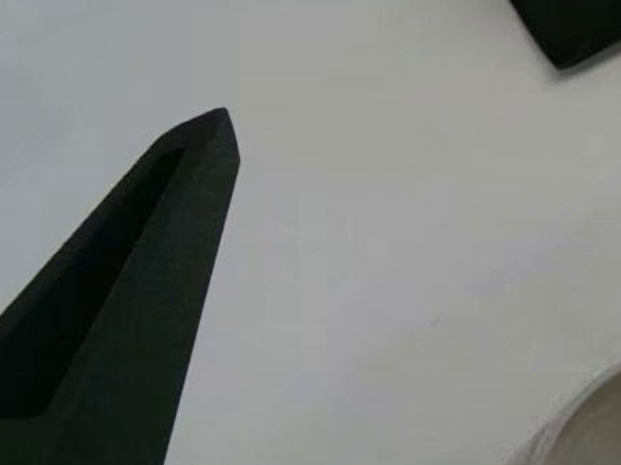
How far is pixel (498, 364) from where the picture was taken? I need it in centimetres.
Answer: 31.5 cm
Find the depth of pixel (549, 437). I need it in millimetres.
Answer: 258 mm
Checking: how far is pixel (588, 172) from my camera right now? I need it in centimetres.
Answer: 32.3 cm
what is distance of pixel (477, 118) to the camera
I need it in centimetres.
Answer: 33.3 cm
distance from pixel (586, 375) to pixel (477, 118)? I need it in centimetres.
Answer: 10.3 cm
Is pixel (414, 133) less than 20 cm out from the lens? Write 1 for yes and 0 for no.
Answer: 0
